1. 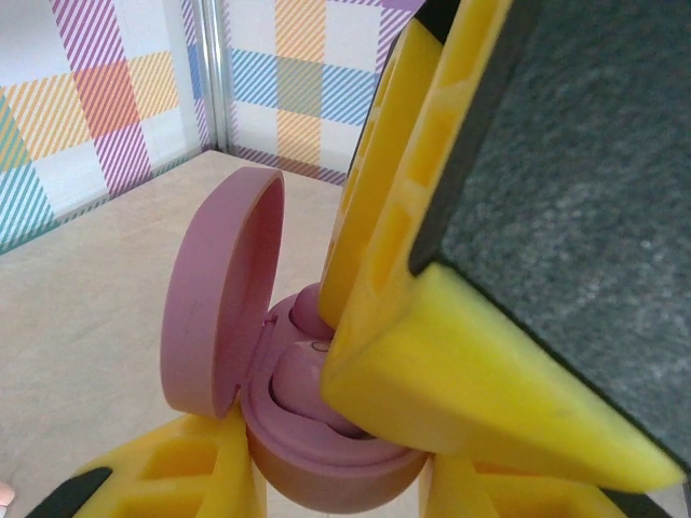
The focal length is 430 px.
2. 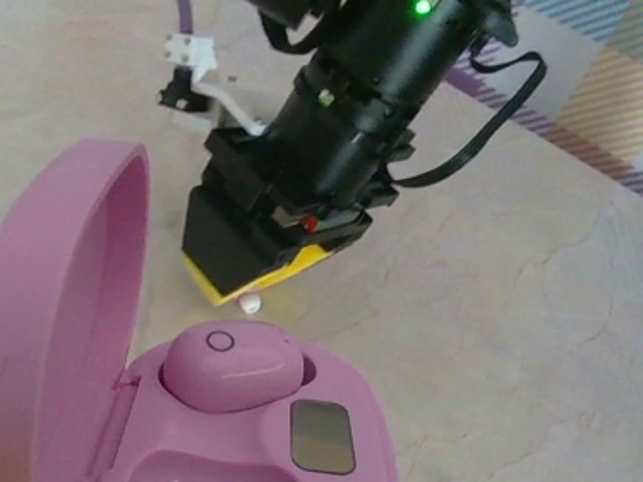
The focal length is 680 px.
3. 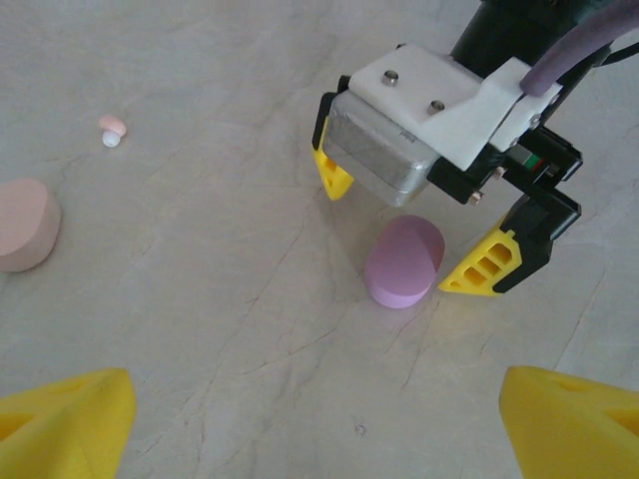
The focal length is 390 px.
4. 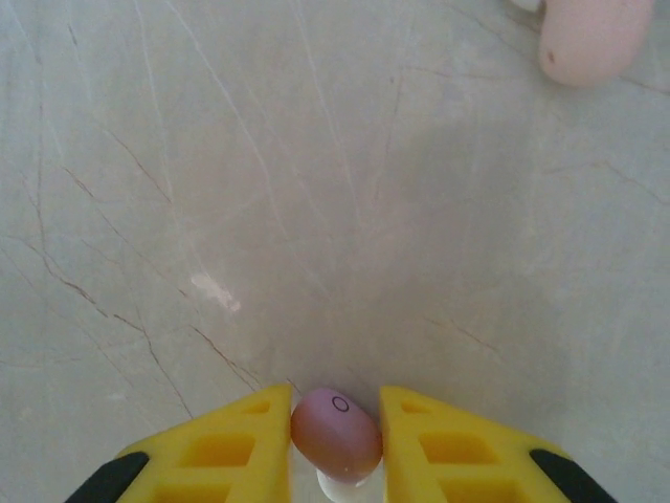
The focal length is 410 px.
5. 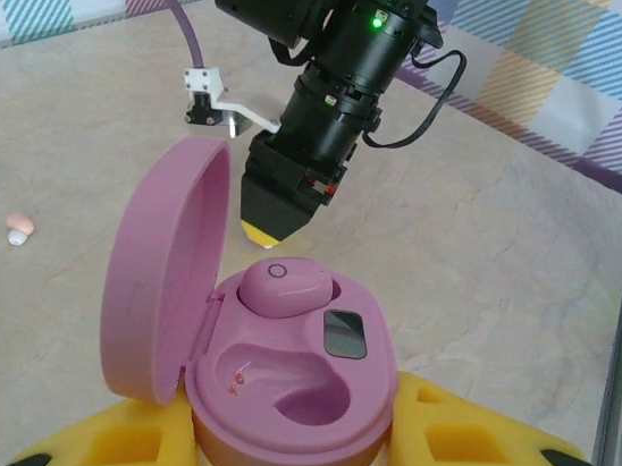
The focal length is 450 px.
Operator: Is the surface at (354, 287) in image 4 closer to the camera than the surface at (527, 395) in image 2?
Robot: yes
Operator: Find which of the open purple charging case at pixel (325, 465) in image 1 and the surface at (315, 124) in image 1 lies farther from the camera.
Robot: the surface at (315, 124) in image 1
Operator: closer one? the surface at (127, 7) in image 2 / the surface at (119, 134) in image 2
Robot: the surface at (119, 134) in image 2
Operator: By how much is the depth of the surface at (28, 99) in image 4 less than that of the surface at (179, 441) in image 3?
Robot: 0.090 metres
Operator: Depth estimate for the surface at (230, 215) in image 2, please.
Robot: 0.339 metres
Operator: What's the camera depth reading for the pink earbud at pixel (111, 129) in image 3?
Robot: 0.294 metres
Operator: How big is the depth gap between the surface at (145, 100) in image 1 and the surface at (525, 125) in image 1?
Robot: 0.620 metres
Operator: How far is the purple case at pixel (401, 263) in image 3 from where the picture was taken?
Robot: 0.227 metres
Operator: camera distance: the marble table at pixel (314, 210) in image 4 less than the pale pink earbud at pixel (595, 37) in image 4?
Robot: no
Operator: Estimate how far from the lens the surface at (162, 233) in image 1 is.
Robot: 0.550 metres
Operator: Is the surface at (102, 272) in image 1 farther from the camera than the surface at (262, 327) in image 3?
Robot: yes
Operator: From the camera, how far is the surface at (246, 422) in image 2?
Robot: 0.091 metres
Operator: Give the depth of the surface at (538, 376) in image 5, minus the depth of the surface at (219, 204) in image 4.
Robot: 0.265 metres
